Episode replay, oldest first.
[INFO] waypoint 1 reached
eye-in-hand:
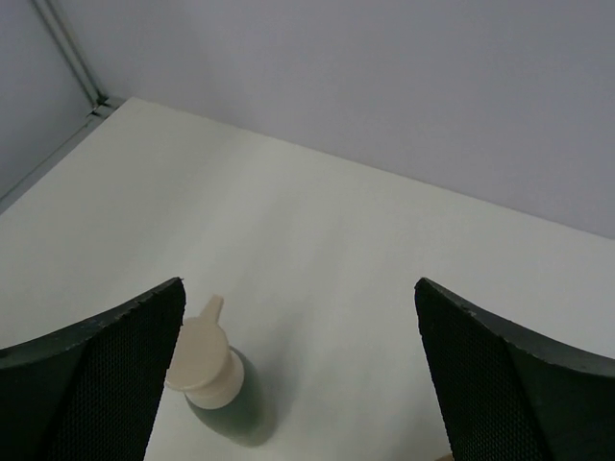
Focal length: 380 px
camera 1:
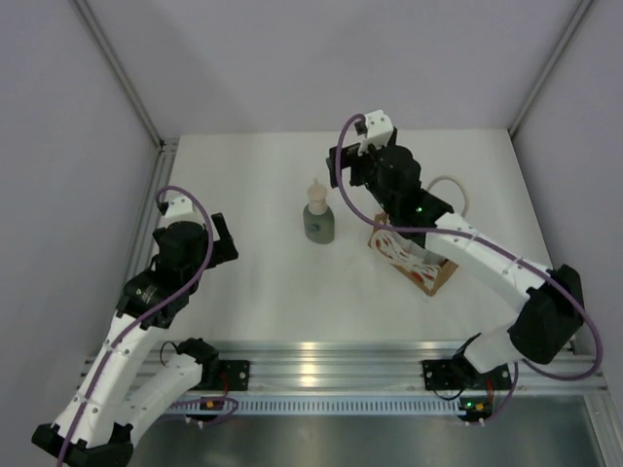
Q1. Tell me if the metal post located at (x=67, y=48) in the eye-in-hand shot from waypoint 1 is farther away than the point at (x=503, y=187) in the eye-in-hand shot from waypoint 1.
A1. yes

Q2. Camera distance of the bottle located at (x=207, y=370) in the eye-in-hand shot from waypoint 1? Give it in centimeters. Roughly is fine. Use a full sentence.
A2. As far as I can tell, the bottle located at (x=207, y=370) in the eye-in-hand shot from waypoint 1 is 23 centimetres from the camera.

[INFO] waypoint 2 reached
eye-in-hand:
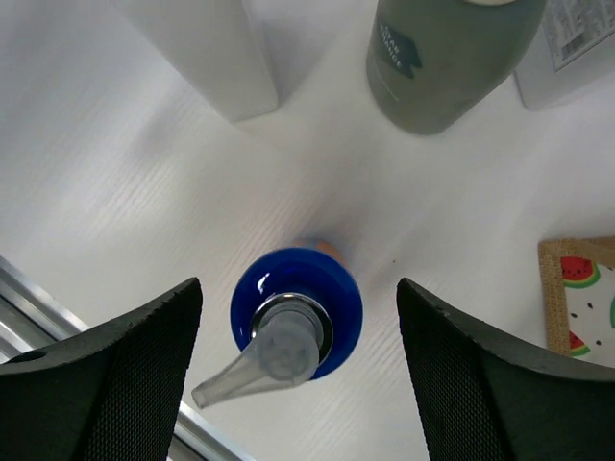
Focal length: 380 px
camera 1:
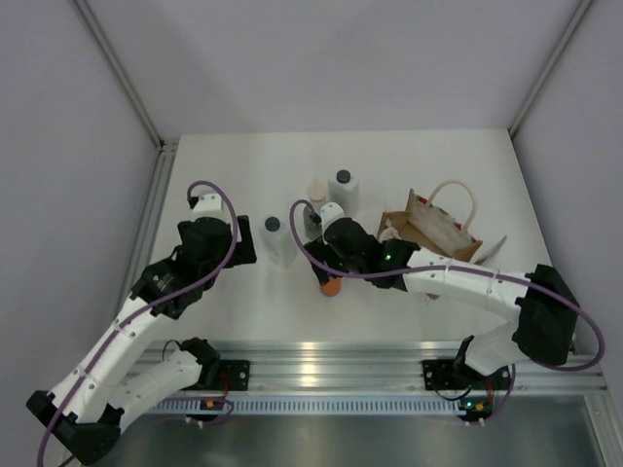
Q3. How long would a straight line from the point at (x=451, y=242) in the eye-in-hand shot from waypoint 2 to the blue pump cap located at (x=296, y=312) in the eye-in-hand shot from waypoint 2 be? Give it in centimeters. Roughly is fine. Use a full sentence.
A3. The point at (x=451, y=242) in the eye-in-hand shot from waypoint 2 and the blue pump cap located at (x=296, y=312) in the eye-in-hand shot from waypoint 2 are 19 centimetres apart.

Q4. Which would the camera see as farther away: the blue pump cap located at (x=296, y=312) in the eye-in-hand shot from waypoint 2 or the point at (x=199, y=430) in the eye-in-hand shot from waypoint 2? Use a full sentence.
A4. Checking the blue pump cap located at (x=296, y=312) in the eye-in-hand shot from waypoint 2 against the point at (x=199, y=430) in the eye-in-hand shot from waypoint 2, the farther from the camera turns out to be the point at (x=199, y=430) in the eye-in-hand shot from waypoint 2.

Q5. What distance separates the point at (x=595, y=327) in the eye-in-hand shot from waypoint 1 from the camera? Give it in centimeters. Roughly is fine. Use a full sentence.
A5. The z-distance from the camera to the point at (x=595, y=327) in the eye-in-hand shot from waypoint 1 is 45 centimetres.

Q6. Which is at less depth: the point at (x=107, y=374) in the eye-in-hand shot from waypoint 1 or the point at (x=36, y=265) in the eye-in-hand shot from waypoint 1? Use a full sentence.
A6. Of the point at (x=107, y=374) in the eye-in-hand shot from waypoint 1 and the point at (x=36, y=265) in the eye-in-hand shot from waypoint 1, the lower depth value goes to the point at (x=107, y=374) in the eye-in-hand shot from waypoint 1.

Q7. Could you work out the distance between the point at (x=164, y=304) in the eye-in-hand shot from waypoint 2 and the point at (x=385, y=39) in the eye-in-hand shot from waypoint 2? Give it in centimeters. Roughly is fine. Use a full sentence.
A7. The real-world distance between the point at (x=164, y=304) in the eye-in-hand shot from waypoint 2 and the point at (x=385, y=39) in the eye-in-hand shot from waypoint 2 is approximately 17 centimetres.

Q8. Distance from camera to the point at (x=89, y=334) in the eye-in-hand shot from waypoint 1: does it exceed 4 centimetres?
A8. yes

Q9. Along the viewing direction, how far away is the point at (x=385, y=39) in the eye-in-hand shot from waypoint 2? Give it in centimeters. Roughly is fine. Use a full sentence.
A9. Along the camera's viewing axis, the point at (x=385, y=39) in the eye-in-hand shot from waypoint 2 is 19 centimetres out.

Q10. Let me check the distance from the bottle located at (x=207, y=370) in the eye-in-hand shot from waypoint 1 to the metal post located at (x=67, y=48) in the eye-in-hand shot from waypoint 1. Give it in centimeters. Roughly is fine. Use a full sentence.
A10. The distance of the bottle located at (x=207, y=370) in the eye-in-hand shot from waypoint 1 from the metal post located at (x=67, y=48) in the eye-in-hand shot from waypoint 1 is about 69 centimetres.

